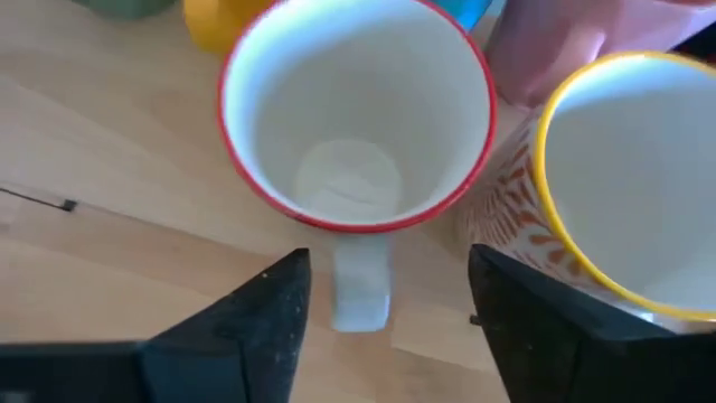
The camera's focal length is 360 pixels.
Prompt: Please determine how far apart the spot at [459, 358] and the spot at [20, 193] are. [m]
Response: 0.438 m

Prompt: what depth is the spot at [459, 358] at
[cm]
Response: 32.5 cm

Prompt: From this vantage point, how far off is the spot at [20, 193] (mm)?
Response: 341 mm

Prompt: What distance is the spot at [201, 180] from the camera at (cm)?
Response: 20.1 cm

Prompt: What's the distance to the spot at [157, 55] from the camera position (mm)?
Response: 219 mm

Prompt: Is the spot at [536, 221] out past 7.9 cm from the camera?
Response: yes

